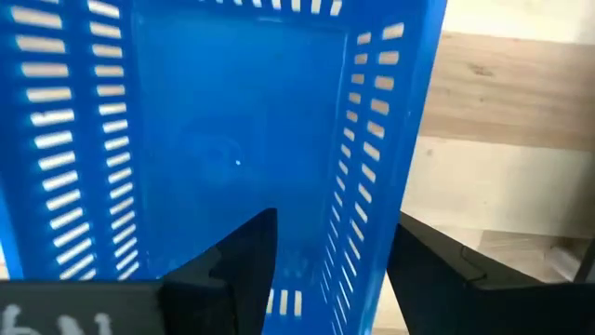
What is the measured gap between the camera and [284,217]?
16.0 centimetres

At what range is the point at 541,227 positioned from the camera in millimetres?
162

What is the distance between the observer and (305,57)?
136 mm

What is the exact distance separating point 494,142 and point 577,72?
46mm

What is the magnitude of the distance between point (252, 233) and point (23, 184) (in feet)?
0.27

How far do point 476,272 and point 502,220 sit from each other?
0.12m

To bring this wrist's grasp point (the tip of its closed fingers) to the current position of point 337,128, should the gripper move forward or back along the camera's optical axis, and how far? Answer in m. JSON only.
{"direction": "forward", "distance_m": 0.036}

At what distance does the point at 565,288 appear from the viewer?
0.132ft

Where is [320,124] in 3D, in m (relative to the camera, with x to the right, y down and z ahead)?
(0.009, -0.022, 0.146)

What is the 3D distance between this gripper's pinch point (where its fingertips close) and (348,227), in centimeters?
1.8

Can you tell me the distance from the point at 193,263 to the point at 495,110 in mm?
146

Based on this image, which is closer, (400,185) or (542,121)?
(400,185)

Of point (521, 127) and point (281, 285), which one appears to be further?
point (281, 285)

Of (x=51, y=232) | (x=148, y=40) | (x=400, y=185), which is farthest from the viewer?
(x=148, y=40)

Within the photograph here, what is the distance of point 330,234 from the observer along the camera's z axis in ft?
0.50

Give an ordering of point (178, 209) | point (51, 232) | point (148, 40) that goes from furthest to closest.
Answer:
point (178, 209)
point (148, 40)
point (51, 232)

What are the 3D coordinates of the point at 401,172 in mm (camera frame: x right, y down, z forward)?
(29, 1, 86)

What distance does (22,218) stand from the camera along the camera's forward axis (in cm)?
10.0

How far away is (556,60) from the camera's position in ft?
0.44

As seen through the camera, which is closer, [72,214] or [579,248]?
[72,214]

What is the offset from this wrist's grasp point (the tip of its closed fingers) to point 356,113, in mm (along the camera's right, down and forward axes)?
(12, -41, 14)

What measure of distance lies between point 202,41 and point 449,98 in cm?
11.5

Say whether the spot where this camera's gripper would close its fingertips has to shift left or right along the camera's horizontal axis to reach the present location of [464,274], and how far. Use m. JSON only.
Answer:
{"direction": "right", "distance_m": 0.022}

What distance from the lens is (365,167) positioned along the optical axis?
110mm

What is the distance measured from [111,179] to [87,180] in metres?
0.01

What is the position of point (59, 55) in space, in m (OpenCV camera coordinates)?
(-0.086, -0.040, 0.106)

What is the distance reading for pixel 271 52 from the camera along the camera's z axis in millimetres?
135
